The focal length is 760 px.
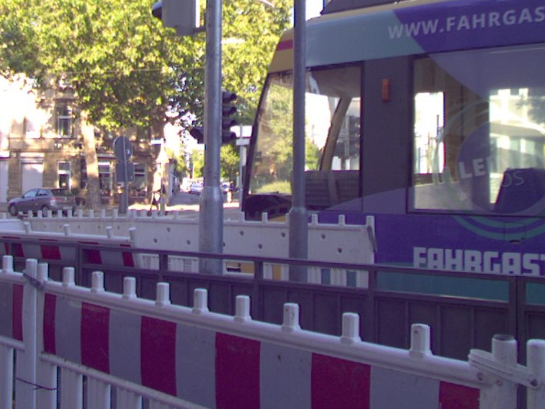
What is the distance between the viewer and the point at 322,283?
19.9 ft

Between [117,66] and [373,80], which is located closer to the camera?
[373,80]

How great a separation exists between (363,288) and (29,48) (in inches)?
1232

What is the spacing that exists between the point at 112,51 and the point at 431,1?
2978 cm

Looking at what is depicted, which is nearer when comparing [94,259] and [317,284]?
[94,259]

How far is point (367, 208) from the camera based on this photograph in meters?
6.54

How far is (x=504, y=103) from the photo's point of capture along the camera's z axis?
19.7 ft

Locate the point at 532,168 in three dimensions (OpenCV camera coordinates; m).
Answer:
(1.86, -0.27, 5.88)

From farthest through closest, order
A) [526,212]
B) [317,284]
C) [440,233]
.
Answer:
[317,284] > [440,233] > [526,212]

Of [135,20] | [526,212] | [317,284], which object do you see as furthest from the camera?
[135,20]

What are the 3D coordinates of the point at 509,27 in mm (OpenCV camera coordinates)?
(1749, -1302, 5969)

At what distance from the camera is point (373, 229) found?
5.94 metres

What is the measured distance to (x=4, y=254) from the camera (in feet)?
18.0

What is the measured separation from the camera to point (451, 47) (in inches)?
243

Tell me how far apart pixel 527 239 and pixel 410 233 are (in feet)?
2.82

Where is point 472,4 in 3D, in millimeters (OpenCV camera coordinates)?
(1519, -1506, 6101)

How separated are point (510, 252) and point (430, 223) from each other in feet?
2.02

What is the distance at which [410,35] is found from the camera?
20.7 ft

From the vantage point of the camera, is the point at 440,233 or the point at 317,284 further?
the point at 317,284

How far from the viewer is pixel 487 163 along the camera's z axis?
6.04 meters

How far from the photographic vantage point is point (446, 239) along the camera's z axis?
6.19 metres

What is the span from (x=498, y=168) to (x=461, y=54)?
36.0 inches

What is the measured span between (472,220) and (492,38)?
4.41ft
